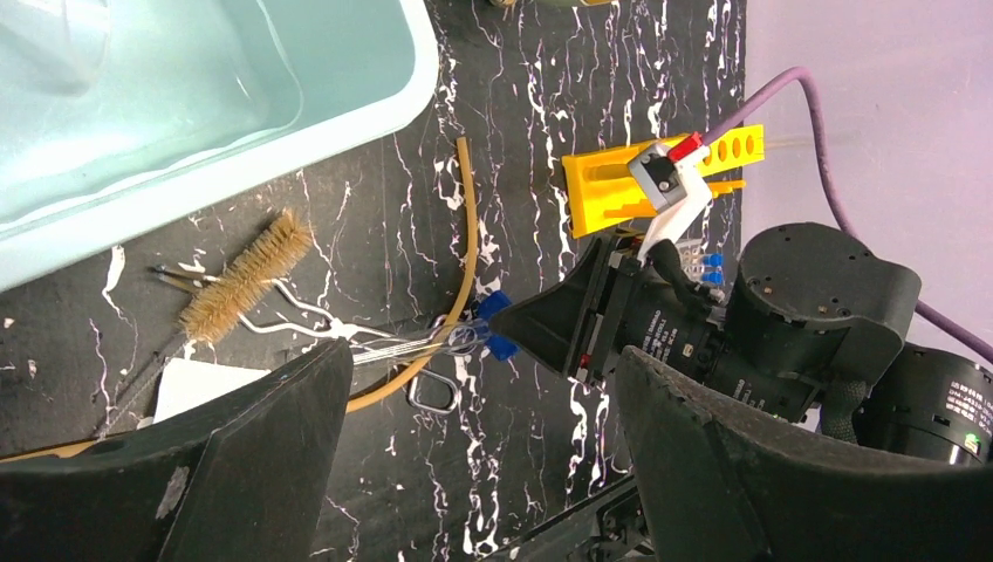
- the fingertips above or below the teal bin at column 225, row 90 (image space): below
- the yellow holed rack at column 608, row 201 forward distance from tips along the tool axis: 12.1 inches
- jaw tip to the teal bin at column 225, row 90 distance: 9.4 inches
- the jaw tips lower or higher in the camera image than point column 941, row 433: higher
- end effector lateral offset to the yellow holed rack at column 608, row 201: 4.9 inches to the right
